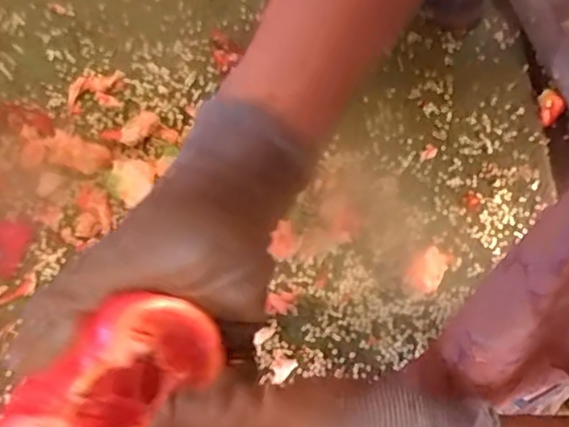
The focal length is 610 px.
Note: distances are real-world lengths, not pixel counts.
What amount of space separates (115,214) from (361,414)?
1.197ft

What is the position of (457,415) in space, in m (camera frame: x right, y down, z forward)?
(0.069, 0.081, 0.231)

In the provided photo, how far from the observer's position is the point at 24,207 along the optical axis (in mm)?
568

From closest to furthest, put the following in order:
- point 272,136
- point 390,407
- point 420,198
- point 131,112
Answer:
point 390,407, point 272,136, point 420,198, point 131,112

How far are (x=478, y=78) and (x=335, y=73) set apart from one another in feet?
0.969

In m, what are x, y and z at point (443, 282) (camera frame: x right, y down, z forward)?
(0.128, 0.055, 0.477)

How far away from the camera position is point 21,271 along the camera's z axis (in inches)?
20.80

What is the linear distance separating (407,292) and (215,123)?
0.240 metres

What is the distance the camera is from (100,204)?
0.545 meters

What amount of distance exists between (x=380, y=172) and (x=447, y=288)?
0.119 m

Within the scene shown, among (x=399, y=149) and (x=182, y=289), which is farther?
(x=399, y=149)

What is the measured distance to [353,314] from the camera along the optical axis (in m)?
0.478

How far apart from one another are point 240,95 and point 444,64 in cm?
32.1

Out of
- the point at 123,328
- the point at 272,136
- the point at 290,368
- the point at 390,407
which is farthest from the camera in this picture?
the point at 290,368

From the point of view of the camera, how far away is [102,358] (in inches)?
10.91

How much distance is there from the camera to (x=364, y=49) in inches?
12.51

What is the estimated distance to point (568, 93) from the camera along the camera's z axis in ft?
1.749

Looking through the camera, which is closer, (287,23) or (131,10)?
(287,23)

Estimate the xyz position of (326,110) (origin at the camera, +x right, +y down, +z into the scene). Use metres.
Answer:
(0.023, -0.050, 0.314)

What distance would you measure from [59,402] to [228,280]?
9.1 centimetres

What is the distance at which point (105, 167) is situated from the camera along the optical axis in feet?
1.835

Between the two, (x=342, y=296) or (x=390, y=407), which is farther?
(x=342, y=296)

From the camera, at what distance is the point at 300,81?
0.312m
